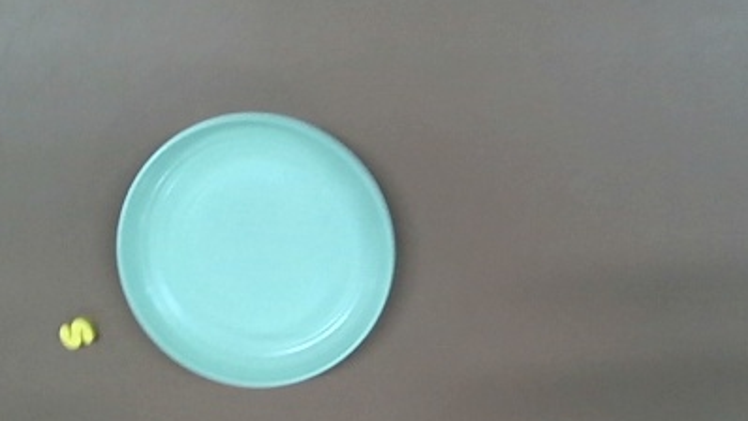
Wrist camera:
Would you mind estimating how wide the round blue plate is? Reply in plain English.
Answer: Just about 19.7 centimeters.
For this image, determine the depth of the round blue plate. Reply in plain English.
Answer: The camera is 53.6 centimeters from the round blue plate.
